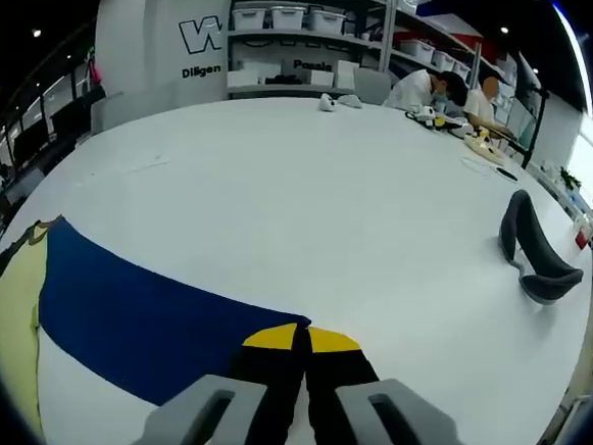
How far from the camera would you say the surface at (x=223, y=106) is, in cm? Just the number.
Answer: 70.1
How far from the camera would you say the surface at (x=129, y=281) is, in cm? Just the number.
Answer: 15.0
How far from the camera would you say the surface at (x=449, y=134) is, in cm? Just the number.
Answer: 70.4
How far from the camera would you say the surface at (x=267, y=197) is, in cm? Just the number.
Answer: 26.3
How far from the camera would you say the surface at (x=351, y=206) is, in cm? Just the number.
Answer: 25.7
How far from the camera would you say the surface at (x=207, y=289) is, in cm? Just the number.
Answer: 16.4
